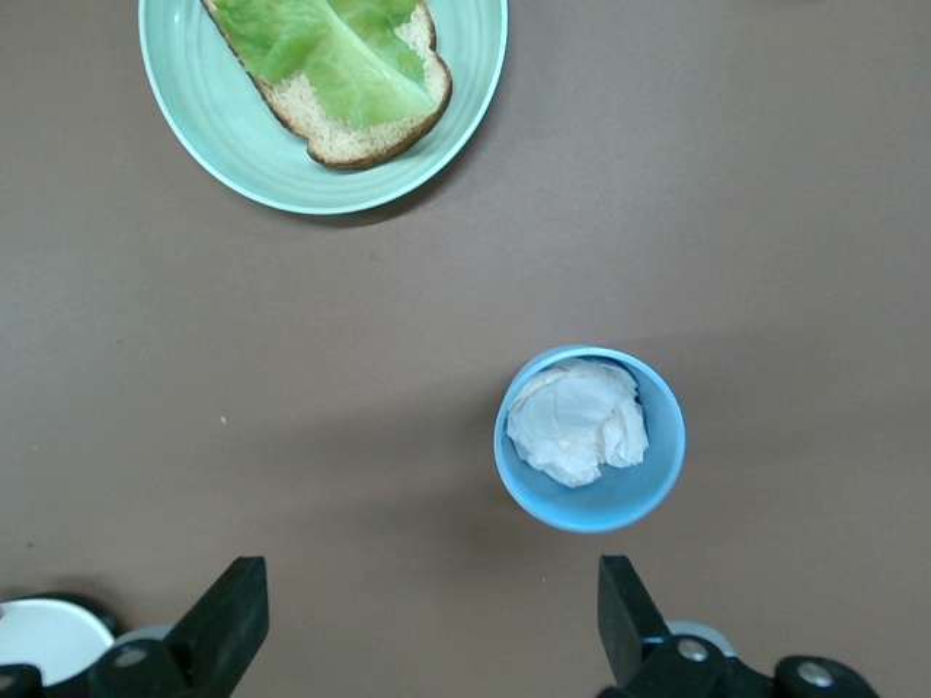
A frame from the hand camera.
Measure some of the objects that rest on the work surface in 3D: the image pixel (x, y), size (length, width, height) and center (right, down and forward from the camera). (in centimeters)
- blue bowl: [621, 498], [8.2, 7.9, 9.8], [5.7, 3.7, 28.8] cm

